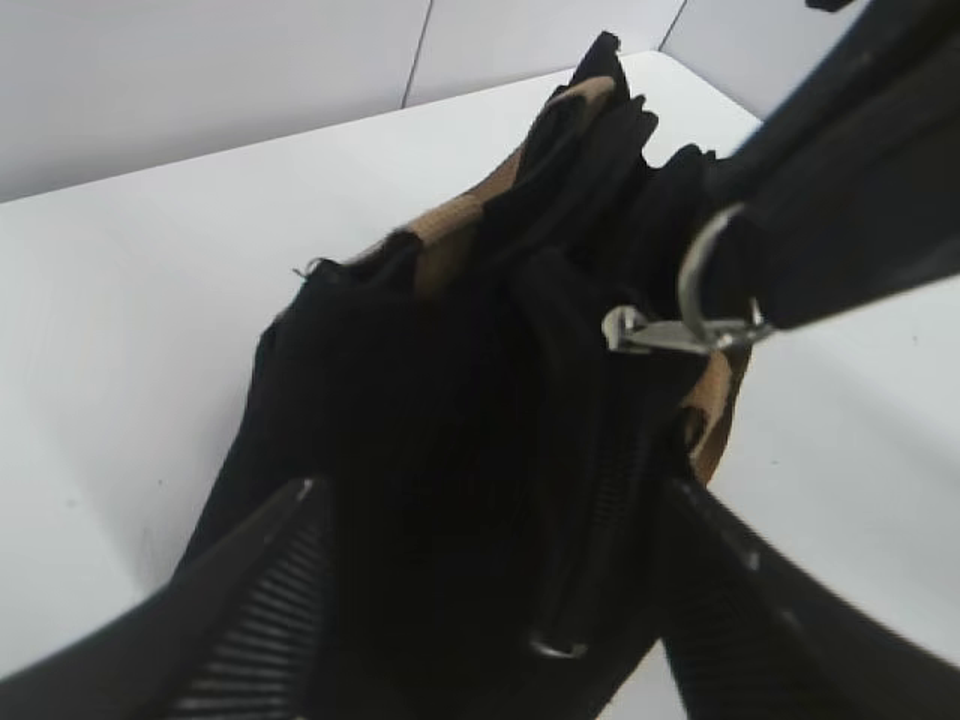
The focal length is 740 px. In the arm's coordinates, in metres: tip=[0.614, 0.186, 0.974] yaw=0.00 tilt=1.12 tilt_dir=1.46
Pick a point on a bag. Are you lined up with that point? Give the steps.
Bag: pixel (449, 420)
Going straight down, the gripper lands: below the image
Gap right in the image ~ -0.001 m
Gap up in the image ~ 0.052 m
Image right, in the arm's axes = (cos(yaw), sin(yaw)) = (cos(0.00), sin(0.00)) = (1.000, 0.000)
Image up, in the arm's axes = (-sin(yaw), cos(yaw)) = (0.000, 1.000)
Move = gap right * image right + gap up * image up = -0.001 * (1.000, 0.000) + 0.052 * (0.000, 1.000) = (-0.001, 0.052) m
Goal = tip + move = (0.614, 0.186) + (-0.001, 0.052) = (0.613, 0.238) m
Distance to move = sqrt((-0.001)**2 + 0.052**2) = 0.052 m
Lined up (within 0.02 m)? 0.052 >= 0.02, so no
